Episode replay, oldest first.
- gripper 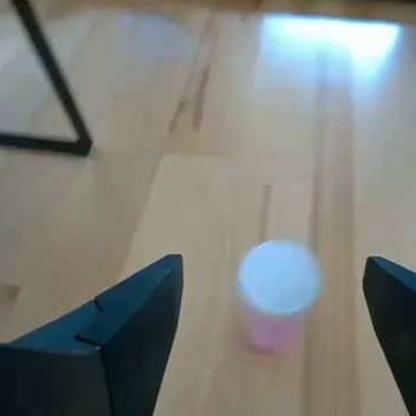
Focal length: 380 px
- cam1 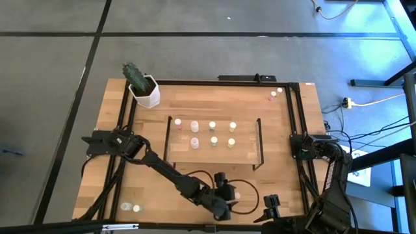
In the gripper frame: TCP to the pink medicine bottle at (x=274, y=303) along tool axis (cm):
0.8
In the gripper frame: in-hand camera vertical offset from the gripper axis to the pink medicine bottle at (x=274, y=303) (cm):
down: 1.4
